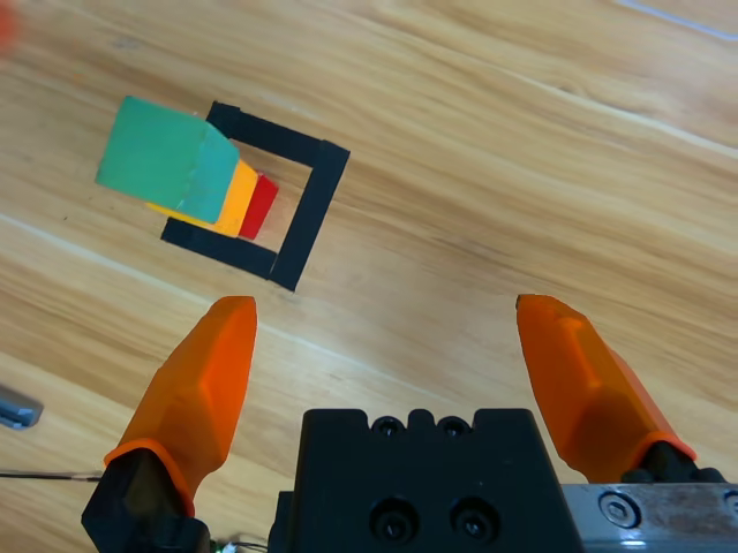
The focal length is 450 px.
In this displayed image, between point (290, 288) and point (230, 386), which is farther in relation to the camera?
point (290, 288)

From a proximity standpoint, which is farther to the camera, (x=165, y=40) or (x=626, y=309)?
(x=165, y=40)

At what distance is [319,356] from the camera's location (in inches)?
12.07

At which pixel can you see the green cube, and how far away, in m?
(165, 158), 0.188 m

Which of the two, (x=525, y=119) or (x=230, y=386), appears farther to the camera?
(x=525, y=119)

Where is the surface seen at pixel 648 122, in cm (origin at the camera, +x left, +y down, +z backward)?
(-18.3, -10.7, -29.2)

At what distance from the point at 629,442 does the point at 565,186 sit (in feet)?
0.77

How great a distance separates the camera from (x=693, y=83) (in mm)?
289

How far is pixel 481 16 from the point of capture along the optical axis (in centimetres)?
29.9

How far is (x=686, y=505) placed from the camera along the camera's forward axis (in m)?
0.07

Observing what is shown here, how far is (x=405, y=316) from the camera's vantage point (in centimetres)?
30.3

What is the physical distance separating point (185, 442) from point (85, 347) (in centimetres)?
28.1

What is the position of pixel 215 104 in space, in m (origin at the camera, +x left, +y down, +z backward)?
(0.107, -0.126, -0.312)

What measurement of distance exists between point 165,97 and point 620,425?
335 millimetres

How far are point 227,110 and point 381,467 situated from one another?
29.9 centimetres

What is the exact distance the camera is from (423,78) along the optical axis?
30.2 centimetres

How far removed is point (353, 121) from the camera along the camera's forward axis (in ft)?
1.00

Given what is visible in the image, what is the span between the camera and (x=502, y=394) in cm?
29.8
